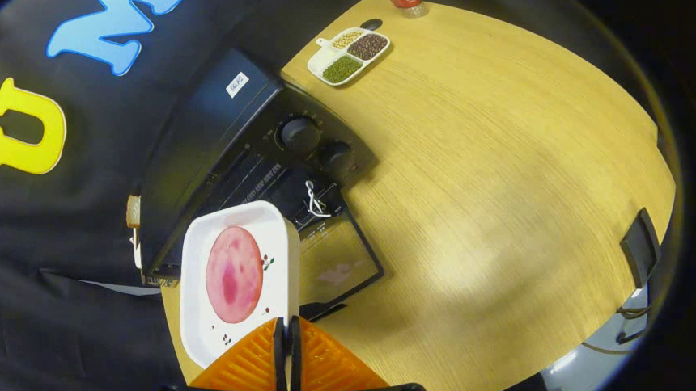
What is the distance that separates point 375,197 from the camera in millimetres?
351

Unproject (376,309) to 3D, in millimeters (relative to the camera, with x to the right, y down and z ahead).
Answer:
(41, 157, 291)

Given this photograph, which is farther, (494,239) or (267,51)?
(267,51)

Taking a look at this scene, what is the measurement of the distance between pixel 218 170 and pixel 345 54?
1.356 feet

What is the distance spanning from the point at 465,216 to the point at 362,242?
0.138 meters

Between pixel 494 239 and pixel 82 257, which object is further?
pixel 82 257

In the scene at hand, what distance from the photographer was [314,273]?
0.352m

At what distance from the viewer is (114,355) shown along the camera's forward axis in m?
0.356

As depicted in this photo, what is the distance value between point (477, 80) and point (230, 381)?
0.450 metres

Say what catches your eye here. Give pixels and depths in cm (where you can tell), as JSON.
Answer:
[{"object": "black toaster oven", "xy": [223, 128], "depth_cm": 23.4}, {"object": "white square plate", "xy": [203, 307]}, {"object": "wooden table", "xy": [498, 185], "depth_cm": 26.8}]

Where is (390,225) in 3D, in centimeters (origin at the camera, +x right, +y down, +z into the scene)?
(5.5, 4.3, 32.6)

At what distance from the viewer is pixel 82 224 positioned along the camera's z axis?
1.597ft

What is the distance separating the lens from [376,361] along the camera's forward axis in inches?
10.11

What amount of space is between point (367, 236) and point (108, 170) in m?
0.700

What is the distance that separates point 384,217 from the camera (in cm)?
33.4

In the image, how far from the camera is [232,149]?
8.78 inches

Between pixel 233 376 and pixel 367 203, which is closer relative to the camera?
pixel 233 376

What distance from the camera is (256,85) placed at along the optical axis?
22.7 centimetres
